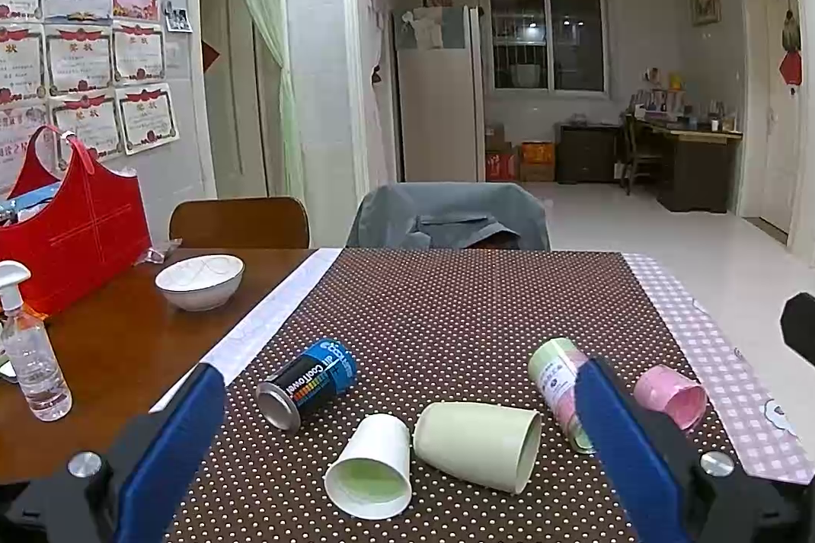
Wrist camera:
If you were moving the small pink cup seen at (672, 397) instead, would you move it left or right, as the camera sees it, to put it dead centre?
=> left
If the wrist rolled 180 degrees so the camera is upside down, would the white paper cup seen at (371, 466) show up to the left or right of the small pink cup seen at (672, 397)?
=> right
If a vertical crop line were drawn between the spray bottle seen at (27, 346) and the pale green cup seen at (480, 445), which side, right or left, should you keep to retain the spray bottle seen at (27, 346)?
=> left
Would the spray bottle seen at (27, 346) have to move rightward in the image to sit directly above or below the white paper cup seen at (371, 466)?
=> yes
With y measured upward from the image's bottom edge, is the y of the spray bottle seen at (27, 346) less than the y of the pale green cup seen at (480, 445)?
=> no
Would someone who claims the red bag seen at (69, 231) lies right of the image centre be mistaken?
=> yes
